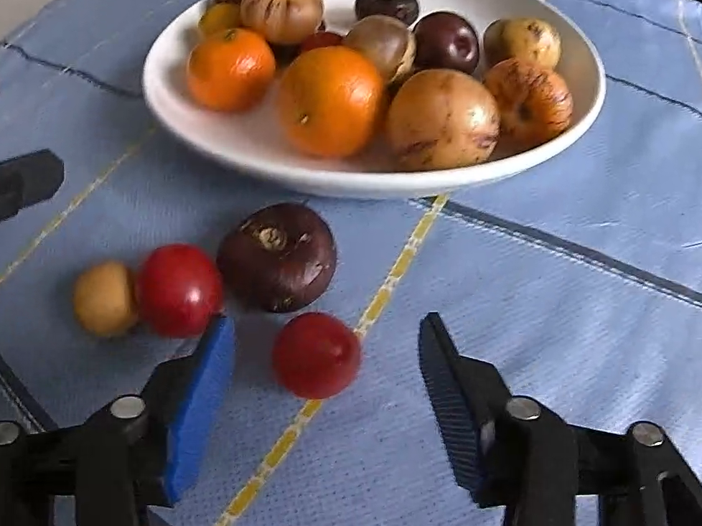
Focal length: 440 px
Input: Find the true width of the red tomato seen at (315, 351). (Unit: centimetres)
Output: about 2.6 cm
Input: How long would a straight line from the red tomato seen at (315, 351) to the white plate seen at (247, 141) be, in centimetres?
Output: about 11.6 cm
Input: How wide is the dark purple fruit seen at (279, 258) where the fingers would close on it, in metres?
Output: about 0.041 m
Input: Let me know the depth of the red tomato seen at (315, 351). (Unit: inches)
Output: about 4.9 in
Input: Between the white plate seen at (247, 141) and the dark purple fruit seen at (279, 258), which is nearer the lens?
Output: the dark purple fruit
